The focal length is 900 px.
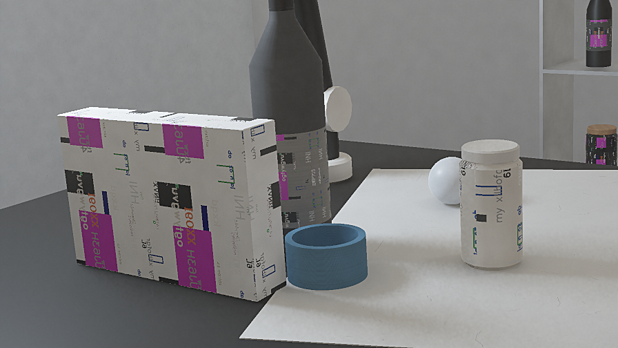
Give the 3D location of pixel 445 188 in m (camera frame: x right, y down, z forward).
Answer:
(0.188, 0.020, 1.247)

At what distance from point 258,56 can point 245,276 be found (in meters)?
0.261

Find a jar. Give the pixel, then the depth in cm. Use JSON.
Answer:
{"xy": [491, 204], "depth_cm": 99.3}

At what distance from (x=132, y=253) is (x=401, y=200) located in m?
0.426

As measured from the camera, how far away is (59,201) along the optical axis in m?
1.437

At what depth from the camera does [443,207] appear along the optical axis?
4.158ft

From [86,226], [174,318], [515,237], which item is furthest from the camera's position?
[86,226]

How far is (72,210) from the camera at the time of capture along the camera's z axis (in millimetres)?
1112

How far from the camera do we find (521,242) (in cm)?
102.3

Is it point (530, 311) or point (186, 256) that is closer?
point (530, 311)

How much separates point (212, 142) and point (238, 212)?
0.078 meters

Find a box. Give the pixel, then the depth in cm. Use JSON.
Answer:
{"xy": [176, 198], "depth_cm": 100.3}

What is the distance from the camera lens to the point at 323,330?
0.890m

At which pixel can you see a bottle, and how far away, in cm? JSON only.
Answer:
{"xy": [294, 114], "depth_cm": 105.3}

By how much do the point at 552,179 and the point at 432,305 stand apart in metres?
0.520

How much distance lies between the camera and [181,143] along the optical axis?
980 mm

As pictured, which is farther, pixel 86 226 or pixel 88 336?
pixel 86 226

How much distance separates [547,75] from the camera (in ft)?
7.430

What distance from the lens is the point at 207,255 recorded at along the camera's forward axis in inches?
39.25

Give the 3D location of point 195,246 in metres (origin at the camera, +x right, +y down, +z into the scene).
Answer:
(-0.126, 0.081, 1.005)
